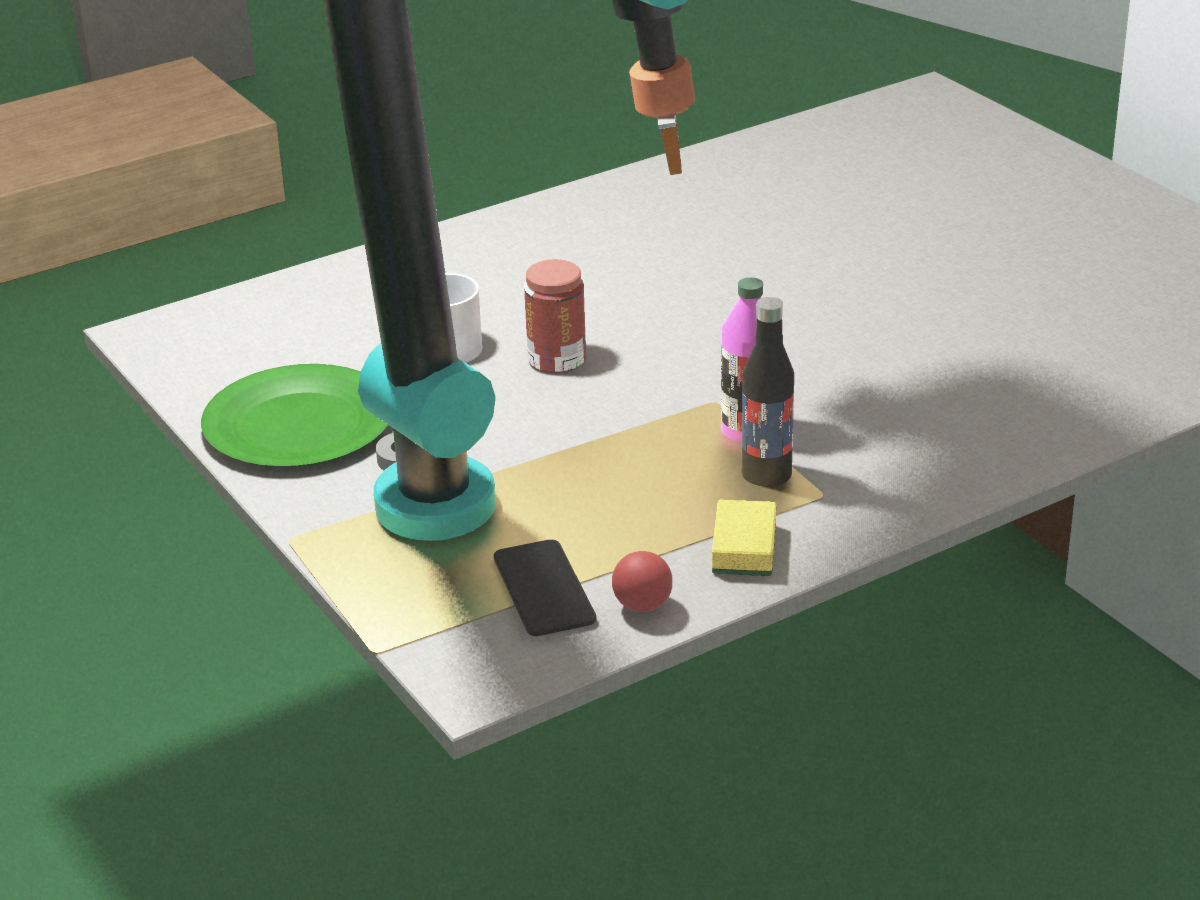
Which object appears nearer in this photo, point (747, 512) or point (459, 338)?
point (747, 512)

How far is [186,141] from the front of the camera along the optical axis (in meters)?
5.066

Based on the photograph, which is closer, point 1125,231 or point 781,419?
point 781,419

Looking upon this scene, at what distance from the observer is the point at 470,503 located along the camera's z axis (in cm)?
250.6

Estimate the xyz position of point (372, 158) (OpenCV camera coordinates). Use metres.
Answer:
(-0.235, -0.301, 2.257)

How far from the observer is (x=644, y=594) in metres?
2.347

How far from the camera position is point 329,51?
6.041 m

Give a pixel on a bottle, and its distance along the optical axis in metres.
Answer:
[768, 401], 2.517 metres

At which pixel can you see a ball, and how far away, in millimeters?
(642, 581), 2344 millimeters

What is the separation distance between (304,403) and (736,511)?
0.612 meters

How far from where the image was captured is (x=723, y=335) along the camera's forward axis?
260.7 centimetres

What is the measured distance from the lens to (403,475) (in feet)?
8.216

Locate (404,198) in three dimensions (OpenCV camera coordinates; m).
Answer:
(-0.205, -0.263, 2.286)

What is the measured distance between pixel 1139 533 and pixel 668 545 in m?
1.451

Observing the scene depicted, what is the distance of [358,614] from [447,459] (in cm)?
21.2

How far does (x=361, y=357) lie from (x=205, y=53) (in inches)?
124.79

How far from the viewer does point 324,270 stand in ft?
10.064

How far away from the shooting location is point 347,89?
7.285 feet

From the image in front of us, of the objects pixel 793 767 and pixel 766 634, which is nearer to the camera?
pixel 793 767
